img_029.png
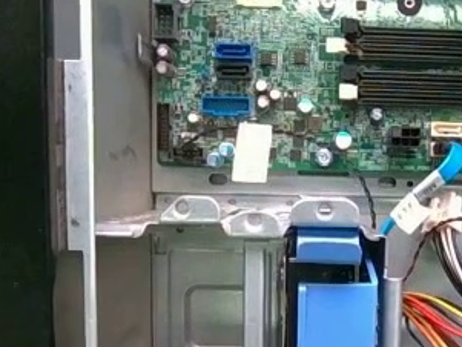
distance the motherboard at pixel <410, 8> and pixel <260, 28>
7.3 centimeters
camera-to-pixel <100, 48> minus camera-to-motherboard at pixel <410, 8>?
-5.1 centimeters
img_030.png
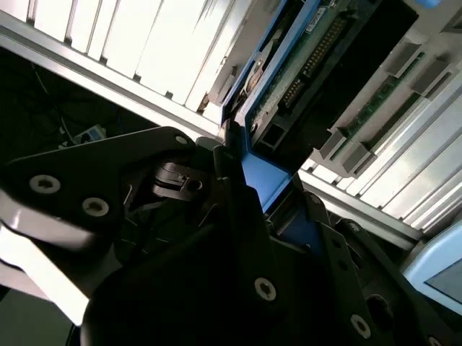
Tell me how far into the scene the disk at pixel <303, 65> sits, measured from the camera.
11.7 centimeters
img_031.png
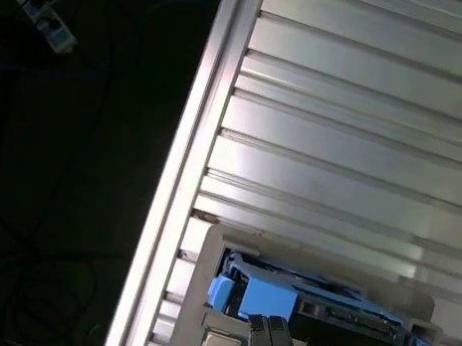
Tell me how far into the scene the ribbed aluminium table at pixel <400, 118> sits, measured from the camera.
36.8 centimeters
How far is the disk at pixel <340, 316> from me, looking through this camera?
20.4 centimeters
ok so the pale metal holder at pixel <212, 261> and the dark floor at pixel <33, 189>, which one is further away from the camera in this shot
the dark floor
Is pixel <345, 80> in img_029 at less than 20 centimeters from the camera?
no
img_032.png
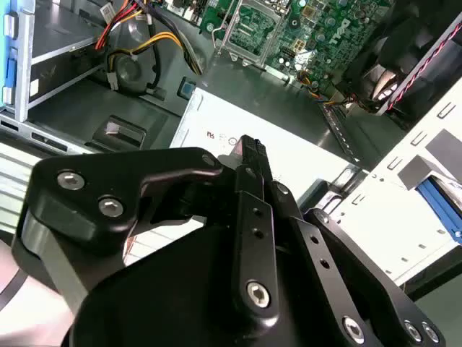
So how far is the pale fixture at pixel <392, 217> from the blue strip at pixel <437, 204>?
12.7 centimeters
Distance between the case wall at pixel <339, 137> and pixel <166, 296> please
23.3 centimeters
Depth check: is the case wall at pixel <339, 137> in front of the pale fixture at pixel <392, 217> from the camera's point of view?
yes
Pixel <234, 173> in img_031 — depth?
36.4 centimeters
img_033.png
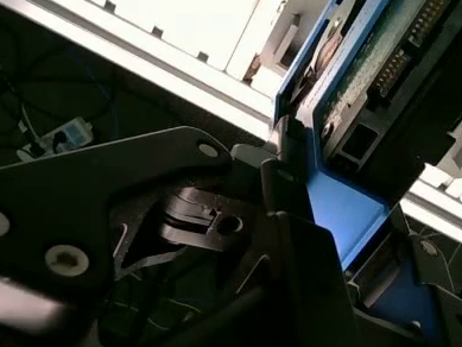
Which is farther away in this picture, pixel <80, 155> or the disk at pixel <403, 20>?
the disk at pixel <403, 20>
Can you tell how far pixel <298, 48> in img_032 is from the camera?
29.7 centimeters
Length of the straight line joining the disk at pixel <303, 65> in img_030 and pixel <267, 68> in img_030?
5.1 centimeters
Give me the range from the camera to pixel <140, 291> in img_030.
6.0 centimeters
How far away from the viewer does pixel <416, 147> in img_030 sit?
34.8 centimeters
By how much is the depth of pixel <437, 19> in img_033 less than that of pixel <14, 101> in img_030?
107.7 centimeters
